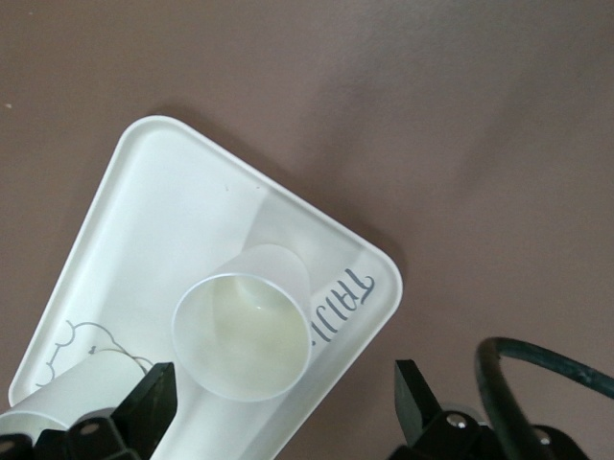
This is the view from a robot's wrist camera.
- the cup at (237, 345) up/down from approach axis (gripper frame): down by 2.0 cm
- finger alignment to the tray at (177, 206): left by 8.2 cm / up by 6.5 cm
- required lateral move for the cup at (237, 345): left
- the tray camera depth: 26.6 cm
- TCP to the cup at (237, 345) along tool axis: 6.8 cm
